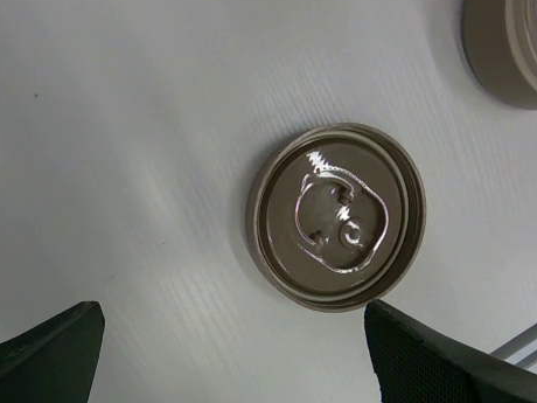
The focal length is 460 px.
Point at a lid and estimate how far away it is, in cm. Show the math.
Location: (335, 212)
Edge pixels: (272, 281), (403, 150)
Span in the image = sqrt((403 - 272)**2 + (281 - 150)**2) = 185 px
True span ~ 11.6 cm
Distance = focal length * true span / span in the image = 460 * 11.6 / 185 = 28.8 cm
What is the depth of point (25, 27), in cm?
23.2
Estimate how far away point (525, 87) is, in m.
0.27
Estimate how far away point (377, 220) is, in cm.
29.6
